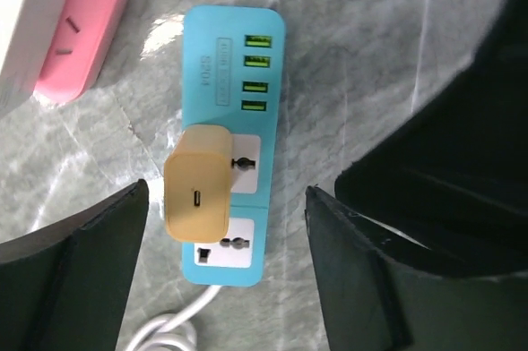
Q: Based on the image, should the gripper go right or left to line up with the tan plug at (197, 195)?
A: Left.
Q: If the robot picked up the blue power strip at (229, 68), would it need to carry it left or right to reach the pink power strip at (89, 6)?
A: Left.
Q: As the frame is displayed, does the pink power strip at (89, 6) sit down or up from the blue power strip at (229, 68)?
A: Up.
